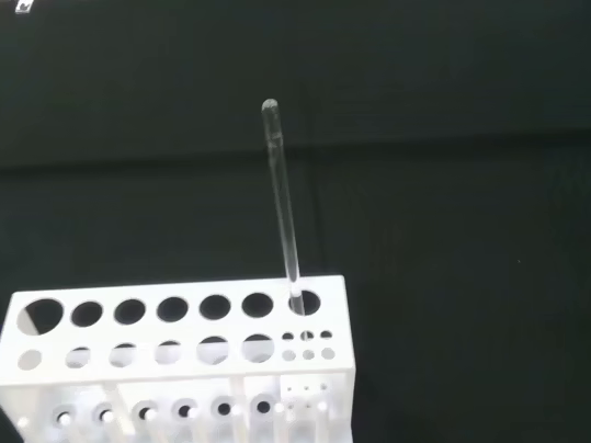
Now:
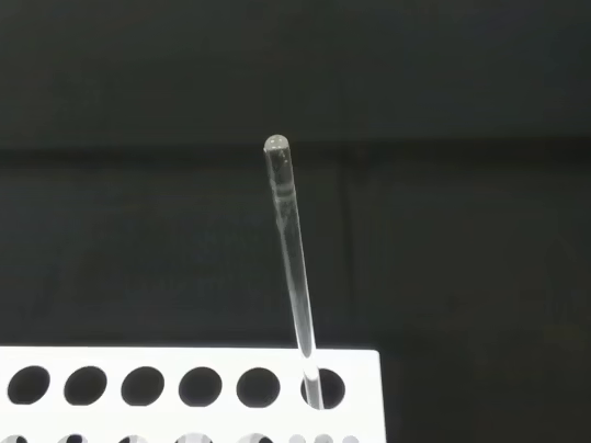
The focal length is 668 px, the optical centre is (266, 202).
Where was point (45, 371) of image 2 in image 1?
[98, 304]
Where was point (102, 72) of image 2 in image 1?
[108, 101]
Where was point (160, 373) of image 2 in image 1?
[184, 300]
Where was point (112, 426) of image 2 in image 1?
[152, 335]
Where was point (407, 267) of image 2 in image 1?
[365, 235]
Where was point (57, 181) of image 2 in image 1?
[79, 187]
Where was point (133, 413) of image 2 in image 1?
[167, 327]
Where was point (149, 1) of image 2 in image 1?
[142, 44]
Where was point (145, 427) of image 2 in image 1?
[177, 334]
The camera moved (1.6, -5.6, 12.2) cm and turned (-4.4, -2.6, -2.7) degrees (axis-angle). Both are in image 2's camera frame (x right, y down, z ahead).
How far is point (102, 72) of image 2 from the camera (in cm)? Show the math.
In image 1: (108, 101)
Lens distortion: small
Without the rotation = (108, 101) rotated by (4.4, 2.6, 2.7) degrees = (144, 42)
Shift in x = 144 - 102 = 42 px
Pixels from centre = 144 - 266 = -122 px
Depth = (focal length * move right - pixels from centre * move ahead) / shift = (668 * 1.6 - (-122) * 12.2) / 42 = (1068.8 - (-1488.4)) / 42 = 2557.2 / 42 = 60.9 cm
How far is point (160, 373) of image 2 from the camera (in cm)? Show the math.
In image 1: (184, 300)
Lens distortion: small
Without the rotation = (184, 300) rotated by (4.4, 2.6, 2.7) degrees = (212, 245)
Shift in y = 245 - 373 = -128 px
Pixels from centre = 245 - 202 = 43 px
Depth = (focal length * move down - pixels from centre * move ahead) / shift = (668 * (-5.6) - 43 * 12.2) / (-128) = (-3740.8 - 524.6) / (-128) = -4265.4 / (-128) = 33.3 cm
